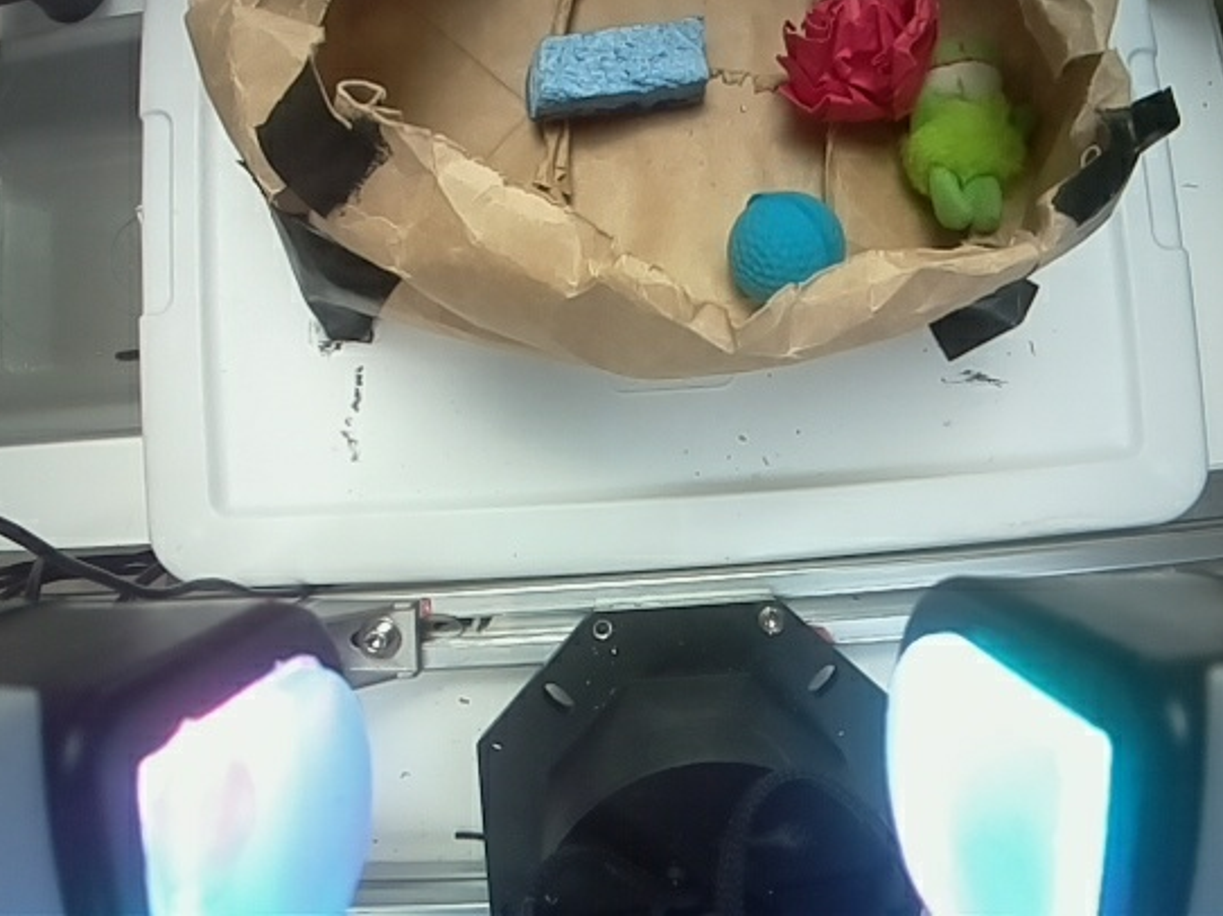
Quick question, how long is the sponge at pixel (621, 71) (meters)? 0.067
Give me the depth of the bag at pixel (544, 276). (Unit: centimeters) 16.5
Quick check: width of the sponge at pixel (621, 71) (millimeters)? 30
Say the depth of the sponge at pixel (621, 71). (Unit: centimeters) 26.7
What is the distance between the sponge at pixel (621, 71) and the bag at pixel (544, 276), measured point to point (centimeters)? 13.7
